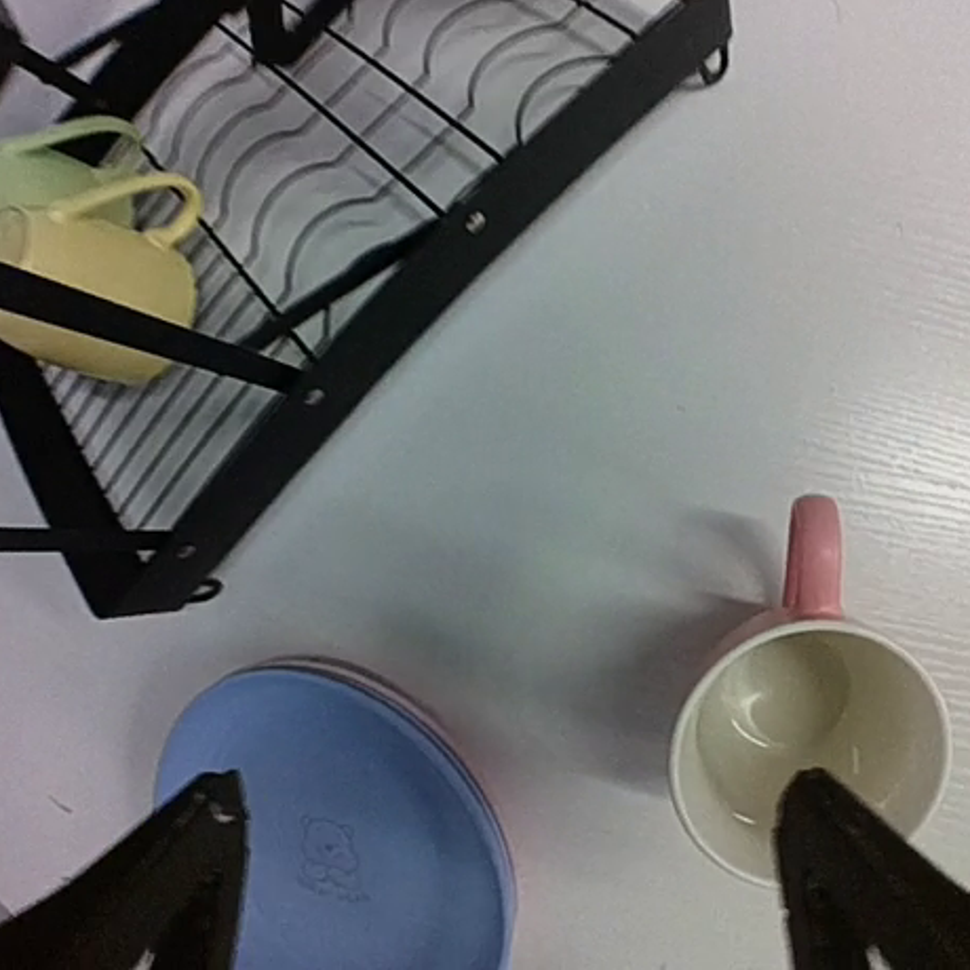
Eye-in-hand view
Input: Sorting the image centre and the mug at pixel column 802, row 690 by x descending, which comes first, the centre or the object?
Output: the object
Input: If you pull the mug at pixel column 802, row 690 toward the centre of the photo, on which side of it are you, right or left?
Output: left
